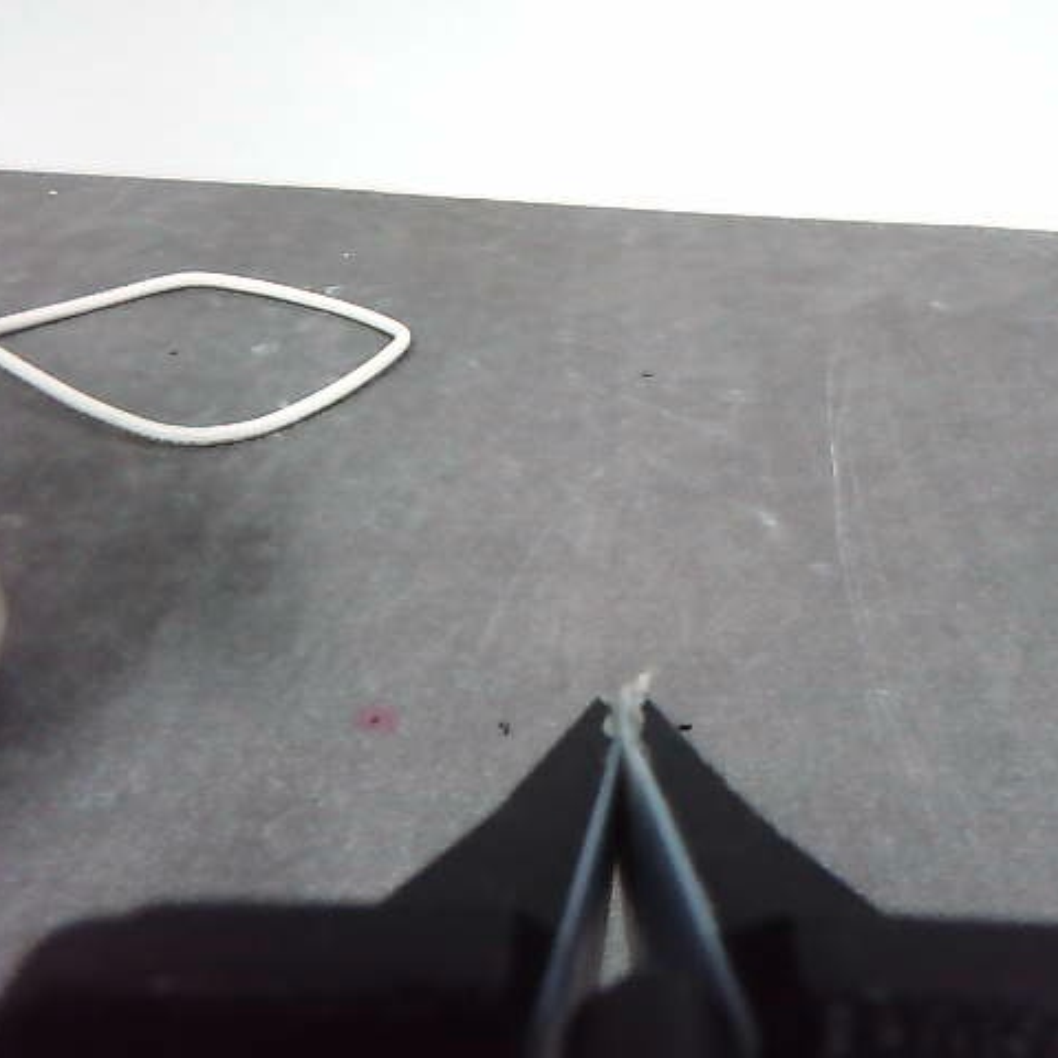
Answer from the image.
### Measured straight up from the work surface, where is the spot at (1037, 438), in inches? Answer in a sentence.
It's 0.0 in up.

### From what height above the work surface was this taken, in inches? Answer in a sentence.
It's 8.2 in up.

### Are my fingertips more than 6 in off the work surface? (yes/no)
No.

